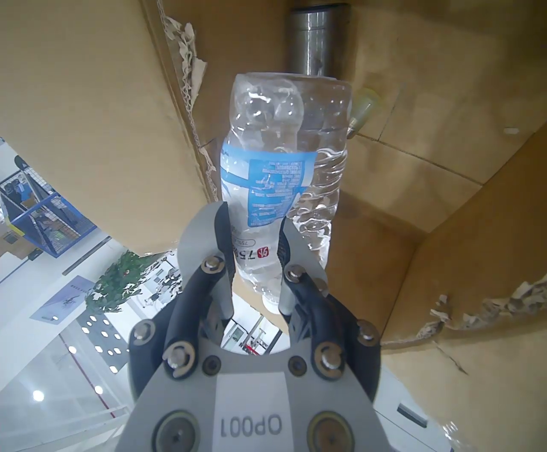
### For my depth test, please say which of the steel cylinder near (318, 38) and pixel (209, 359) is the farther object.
the steel cylinder near (318, 38)

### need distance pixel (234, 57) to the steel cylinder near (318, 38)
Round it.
0.07 m

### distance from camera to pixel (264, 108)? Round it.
0.09 m

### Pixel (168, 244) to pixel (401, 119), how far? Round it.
0.30 m

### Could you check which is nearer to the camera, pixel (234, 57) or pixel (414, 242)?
pixel (234, 57)

